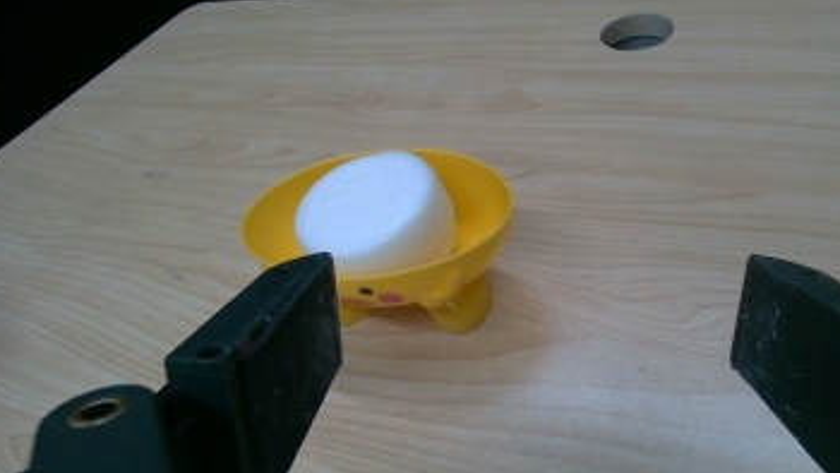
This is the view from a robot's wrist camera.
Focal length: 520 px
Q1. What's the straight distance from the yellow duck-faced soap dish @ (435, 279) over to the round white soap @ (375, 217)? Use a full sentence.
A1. The 3D distance between the yellow duck-faced soap dish @ (435, 279) and the round white soap @ (375, 217) comes to 36 mm.

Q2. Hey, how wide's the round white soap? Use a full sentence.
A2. The true width of the round white soap is 64 mm.

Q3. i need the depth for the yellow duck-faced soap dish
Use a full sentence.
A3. The scene depth at the yellow duck-faced soap dish is 199 mm.

